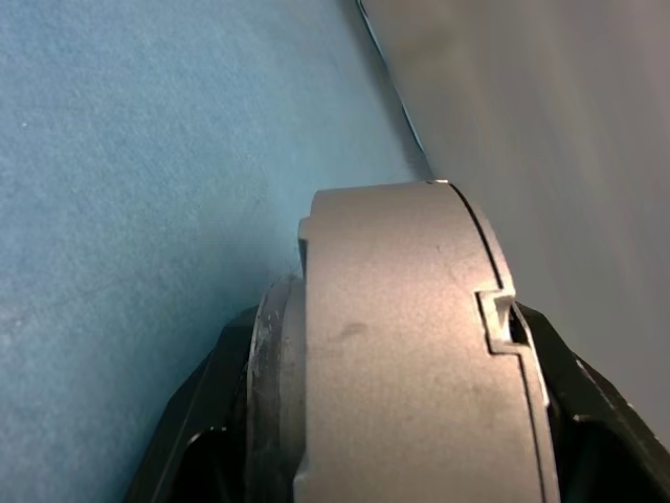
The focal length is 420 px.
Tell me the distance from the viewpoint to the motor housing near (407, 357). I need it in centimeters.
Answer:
6.2 centimeters
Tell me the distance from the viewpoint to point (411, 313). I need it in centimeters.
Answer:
6.5 centimeters
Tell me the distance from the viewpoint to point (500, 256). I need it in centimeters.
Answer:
7.2 centimeters
